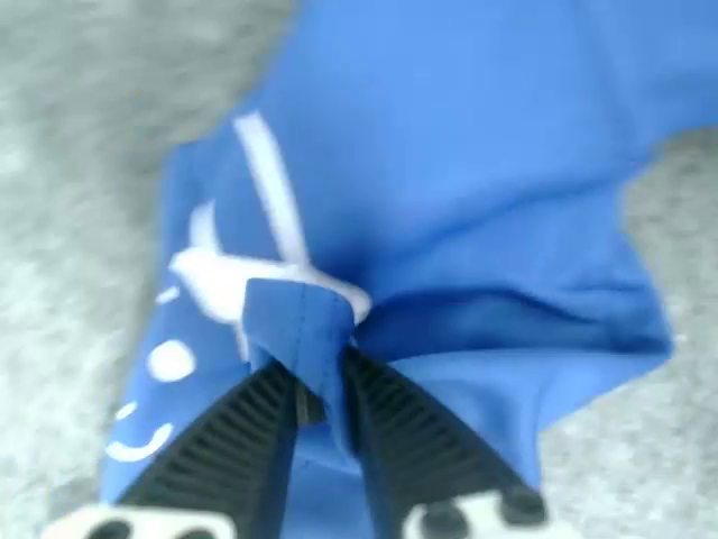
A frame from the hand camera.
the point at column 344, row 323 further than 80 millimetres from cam Yep.
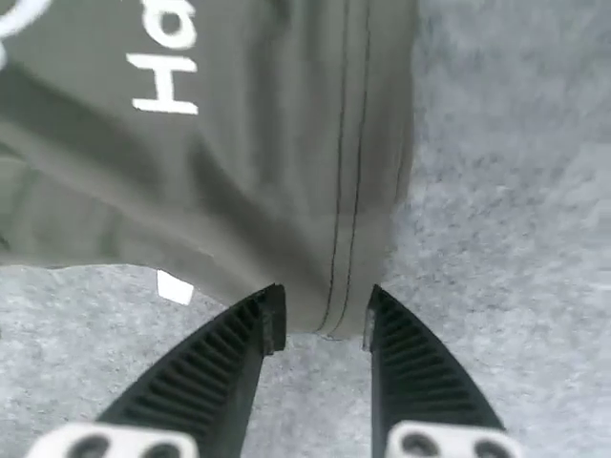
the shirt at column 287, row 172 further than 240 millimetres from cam Nope.
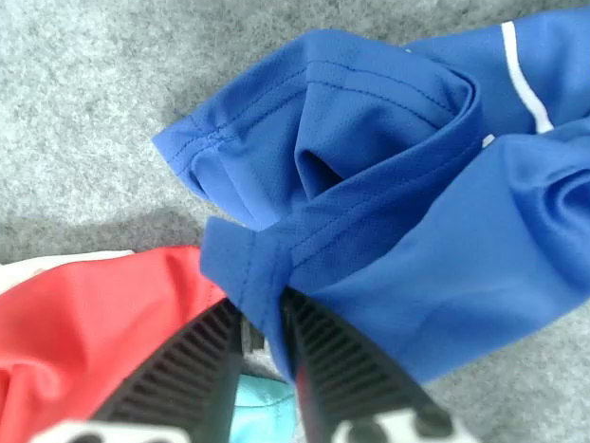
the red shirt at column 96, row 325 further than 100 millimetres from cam Yep.
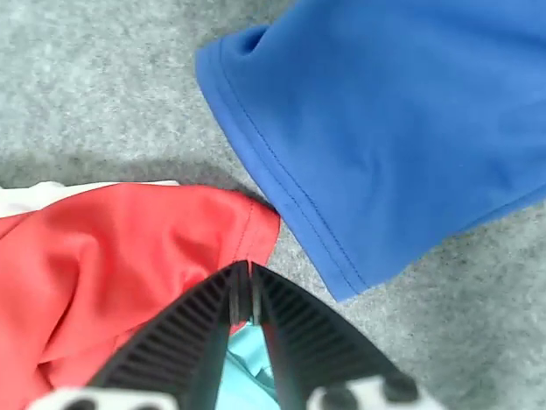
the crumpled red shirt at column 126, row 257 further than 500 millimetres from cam Nope.
